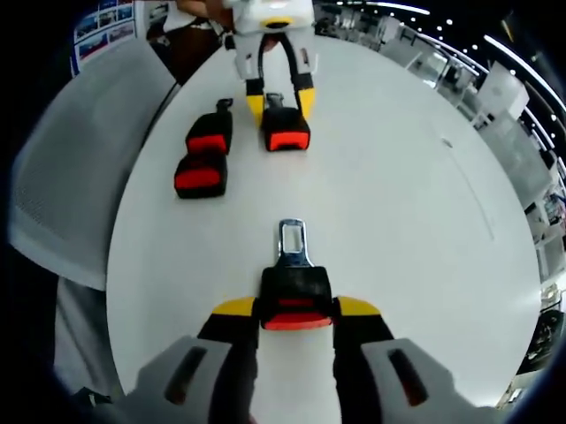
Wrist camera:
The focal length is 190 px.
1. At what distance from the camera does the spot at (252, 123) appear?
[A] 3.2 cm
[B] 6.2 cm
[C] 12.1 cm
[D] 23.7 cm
[D] 23.7 cm
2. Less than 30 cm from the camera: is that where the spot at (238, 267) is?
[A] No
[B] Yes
[B] Yes
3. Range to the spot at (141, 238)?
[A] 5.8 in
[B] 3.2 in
[A] 5.8 in
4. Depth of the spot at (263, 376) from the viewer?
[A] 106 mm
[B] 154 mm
[A] 106 mm
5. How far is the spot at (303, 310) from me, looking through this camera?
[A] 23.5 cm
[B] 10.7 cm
[B] 10.7 cm
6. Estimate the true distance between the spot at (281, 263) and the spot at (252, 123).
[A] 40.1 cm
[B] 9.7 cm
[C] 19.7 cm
[C] 19.7 cm
